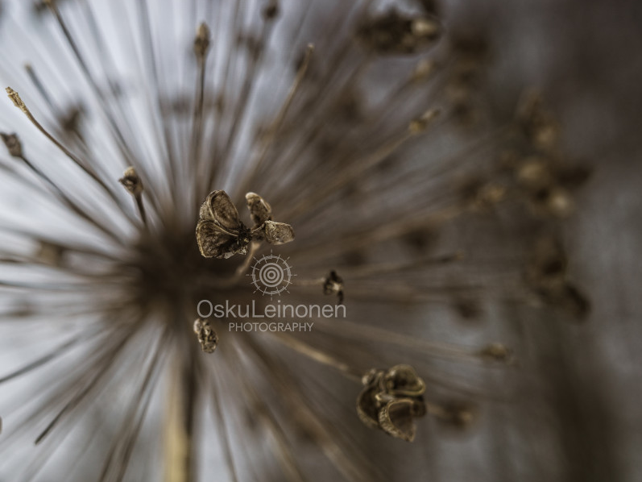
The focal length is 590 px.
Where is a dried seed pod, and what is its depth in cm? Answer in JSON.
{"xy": [398, 33], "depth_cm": 7.1}
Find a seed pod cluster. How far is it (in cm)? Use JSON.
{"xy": [392, 401], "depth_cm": 5.0}
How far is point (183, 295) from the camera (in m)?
0.07
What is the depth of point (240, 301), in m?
0.07
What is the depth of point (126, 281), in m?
0.07
